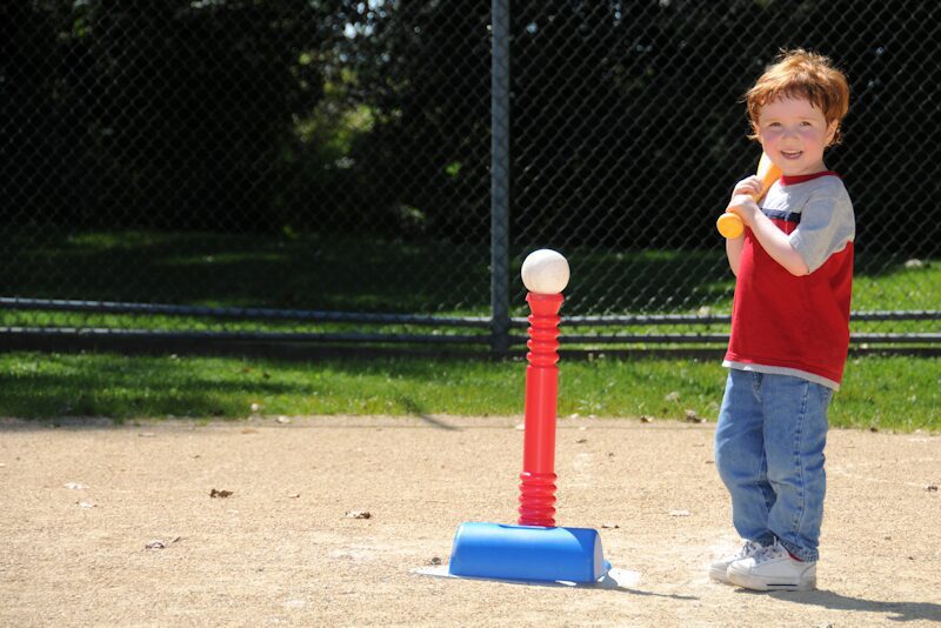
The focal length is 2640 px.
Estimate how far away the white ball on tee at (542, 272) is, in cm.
718.7
